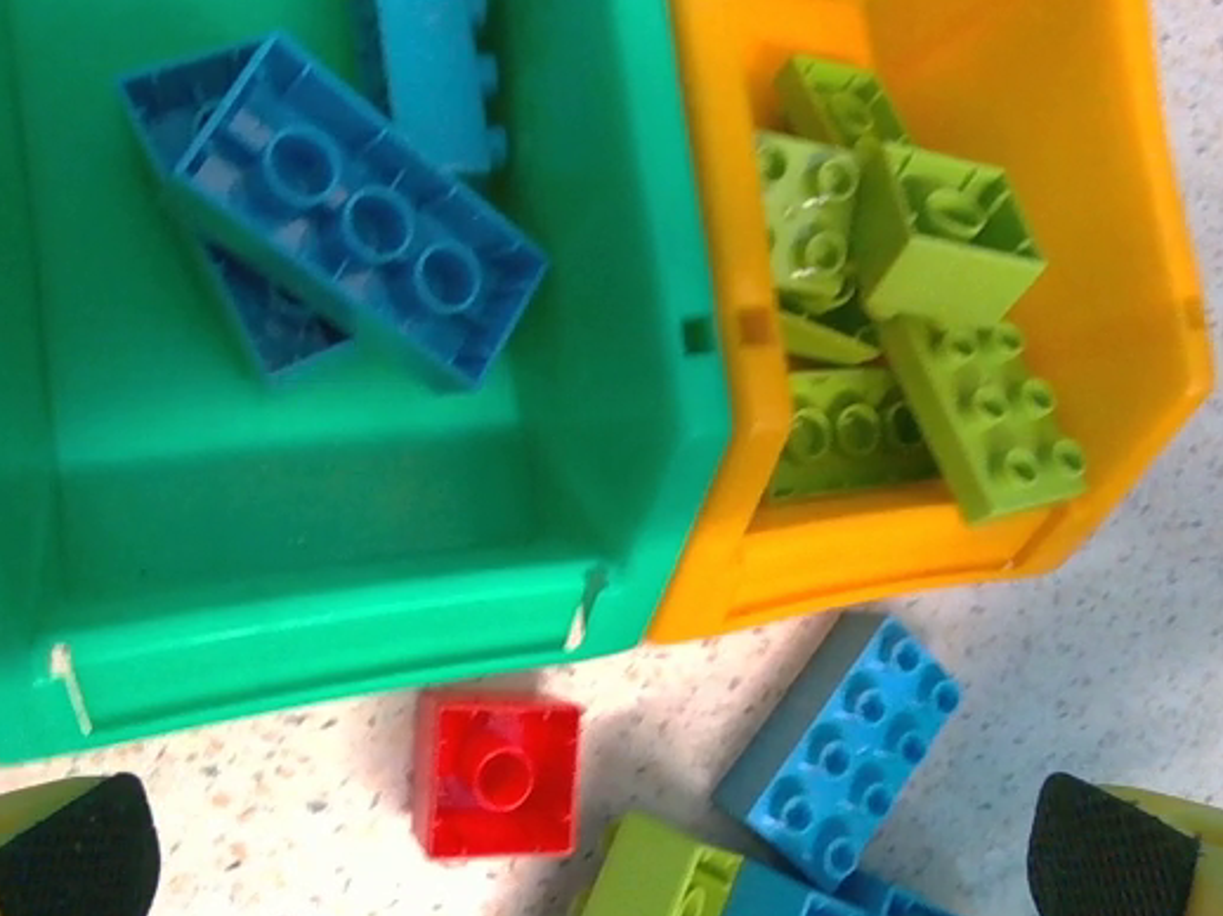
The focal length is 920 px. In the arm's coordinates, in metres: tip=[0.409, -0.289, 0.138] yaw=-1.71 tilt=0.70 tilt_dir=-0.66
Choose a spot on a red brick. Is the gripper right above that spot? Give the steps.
Red brick: pixel (499, 773)
Where the gripper would land: (387, 704)
Gap right in the image ≈ 0.020 m
Gap up in the image ≈ -0.013 m
Image right, in the arm's axes = (cos(yaw), sin(yaw)) = (cos(-1.71), sin(-1.71)) = (-0.139, -0.990)
Image up, in the arm's axes = (-sin(yaw), cos(yaw)) = (0.990, -0.139)
Move = gap right * image right + gap up * image up = 0.020 * (-0.139, -0.990) + (-0.013) * (0.990, -0.139) = (-0.016, -0.018) m
New position = tip + move = (0.409, -0.289) + (-0.016, -0.018) = (0.393, -0.307) m
Distance to move = sqrt((-0.016)^2 + (-0.018)^2) = 0.024 m
Lined up (within 0.02 m)? 0.024 >= 0.02, so no
